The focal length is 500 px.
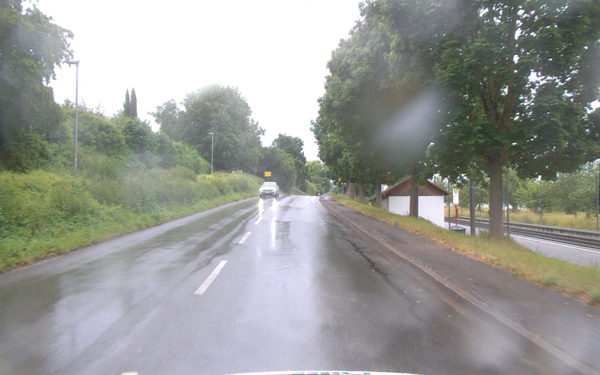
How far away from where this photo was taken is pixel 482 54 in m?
12.1

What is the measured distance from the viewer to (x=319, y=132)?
51528 mm

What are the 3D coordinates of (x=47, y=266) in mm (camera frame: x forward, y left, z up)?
(9073, 4630, -1408)

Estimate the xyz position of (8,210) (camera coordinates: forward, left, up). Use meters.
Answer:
(10.87, 6.38, -0.54)

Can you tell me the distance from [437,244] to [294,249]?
11.4 feet

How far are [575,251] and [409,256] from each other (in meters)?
18.2

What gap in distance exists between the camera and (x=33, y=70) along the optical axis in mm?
17834

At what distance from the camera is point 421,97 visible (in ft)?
46.2

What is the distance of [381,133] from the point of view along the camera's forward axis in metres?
28.0

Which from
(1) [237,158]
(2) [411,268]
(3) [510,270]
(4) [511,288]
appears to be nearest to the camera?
(4) [511,288]

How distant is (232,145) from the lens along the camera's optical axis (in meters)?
69.3

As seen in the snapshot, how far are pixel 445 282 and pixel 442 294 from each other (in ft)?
1.34

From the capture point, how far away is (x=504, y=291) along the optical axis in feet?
22.8

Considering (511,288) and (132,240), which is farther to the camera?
(132,240)

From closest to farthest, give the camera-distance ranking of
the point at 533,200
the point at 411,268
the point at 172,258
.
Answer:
1. the point at 411,268
2. the point at 172,258
3. the point at 533,200

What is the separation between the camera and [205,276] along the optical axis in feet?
26.7

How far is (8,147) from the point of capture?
24.2 metres

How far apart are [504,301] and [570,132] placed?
26.5 feet

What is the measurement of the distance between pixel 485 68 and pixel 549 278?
7605mm

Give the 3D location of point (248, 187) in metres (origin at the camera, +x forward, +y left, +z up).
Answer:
(52.56, 5.90, -0.35)

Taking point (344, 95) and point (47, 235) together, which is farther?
point (344, 95)

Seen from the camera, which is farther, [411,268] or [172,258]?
[172,258]

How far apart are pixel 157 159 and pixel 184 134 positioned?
20862 millimetres
